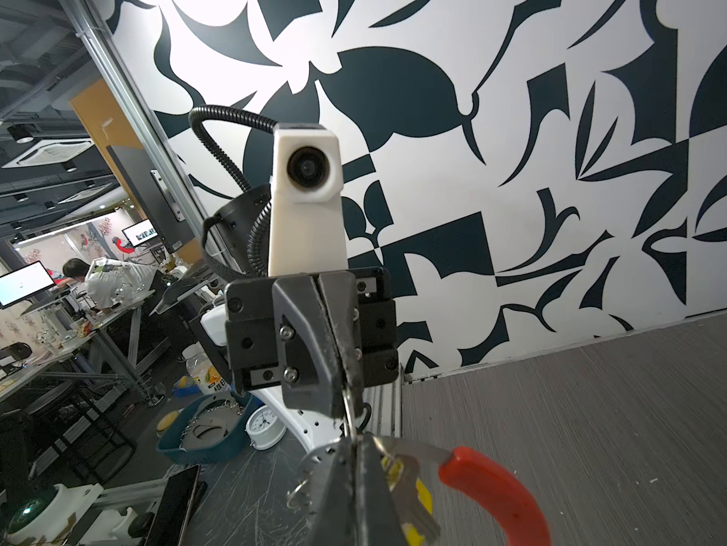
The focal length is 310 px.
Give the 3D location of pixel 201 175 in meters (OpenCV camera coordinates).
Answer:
(-0.337, -0.189, 0.628)

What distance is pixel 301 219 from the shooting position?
16.8 centimetres

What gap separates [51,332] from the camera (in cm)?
235.3

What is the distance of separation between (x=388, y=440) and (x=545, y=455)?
1.470 ft

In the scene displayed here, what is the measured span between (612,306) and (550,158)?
328 mm

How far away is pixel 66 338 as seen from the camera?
2391 millimetres

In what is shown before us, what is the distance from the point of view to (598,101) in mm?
510

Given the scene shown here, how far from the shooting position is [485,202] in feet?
1.938

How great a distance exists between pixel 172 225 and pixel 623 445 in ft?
2.863

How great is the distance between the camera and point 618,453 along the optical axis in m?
0.435

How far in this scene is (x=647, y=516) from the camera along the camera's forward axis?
1.217 feet

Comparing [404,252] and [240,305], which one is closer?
[240,305]

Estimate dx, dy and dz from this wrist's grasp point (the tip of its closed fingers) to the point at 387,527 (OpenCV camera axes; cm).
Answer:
(0.8, -0.4, -3.4)

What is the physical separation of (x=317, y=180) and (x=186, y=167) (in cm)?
59.6

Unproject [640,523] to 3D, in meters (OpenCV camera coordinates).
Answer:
(0.328, 0.276, 0.368)

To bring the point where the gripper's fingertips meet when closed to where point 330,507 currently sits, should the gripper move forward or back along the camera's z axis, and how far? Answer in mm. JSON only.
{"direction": "back", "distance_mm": 29}

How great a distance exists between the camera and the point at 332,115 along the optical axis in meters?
0.554

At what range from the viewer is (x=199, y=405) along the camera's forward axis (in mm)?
818

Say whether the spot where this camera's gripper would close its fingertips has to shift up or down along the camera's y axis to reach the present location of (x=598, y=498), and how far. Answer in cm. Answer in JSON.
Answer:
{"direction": "down", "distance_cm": 22.2}

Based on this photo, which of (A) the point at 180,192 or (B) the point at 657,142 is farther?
(A) the point at 180,192

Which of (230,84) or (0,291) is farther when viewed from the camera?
(0,291)

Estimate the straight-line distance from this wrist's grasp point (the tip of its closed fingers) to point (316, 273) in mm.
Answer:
98

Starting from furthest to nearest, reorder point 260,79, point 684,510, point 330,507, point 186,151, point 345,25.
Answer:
point 186,151 > point 260,79 > point 345,25 > point 684,510 > point 330,507

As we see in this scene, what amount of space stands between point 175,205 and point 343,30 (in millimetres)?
491

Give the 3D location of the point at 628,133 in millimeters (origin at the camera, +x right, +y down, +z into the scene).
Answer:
(440, -217, 523)

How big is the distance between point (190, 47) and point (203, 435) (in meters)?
0.786

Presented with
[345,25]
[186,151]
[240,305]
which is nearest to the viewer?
[240,305]
